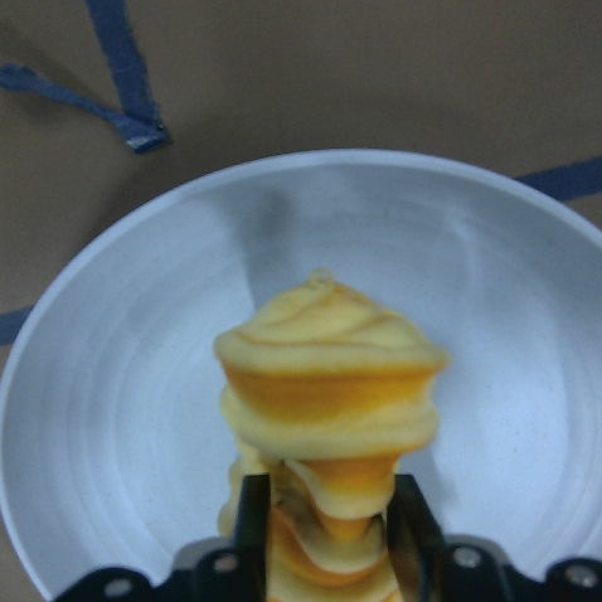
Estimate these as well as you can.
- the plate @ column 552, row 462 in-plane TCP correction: 7.4 cm right / 0.3 cm up.
